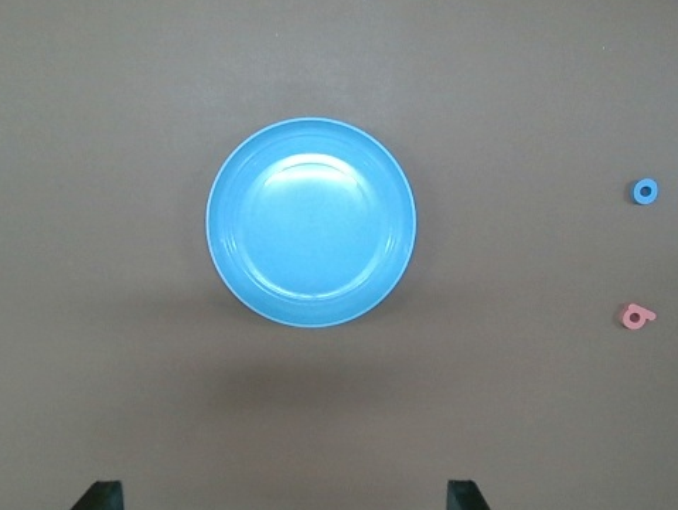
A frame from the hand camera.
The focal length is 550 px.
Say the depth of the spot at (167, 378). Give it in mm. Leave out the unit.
553
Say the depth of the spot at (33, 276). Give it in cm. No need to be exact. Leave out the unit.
53
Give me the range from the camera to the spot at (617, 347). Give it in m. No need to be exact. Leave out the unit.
0.58
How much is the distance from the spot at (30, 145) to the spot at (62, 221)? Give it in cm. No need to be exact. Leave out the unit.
8
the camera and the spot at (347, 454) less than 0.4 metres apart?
nope
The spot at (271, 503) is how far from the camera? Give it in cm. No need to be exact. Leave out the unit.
58
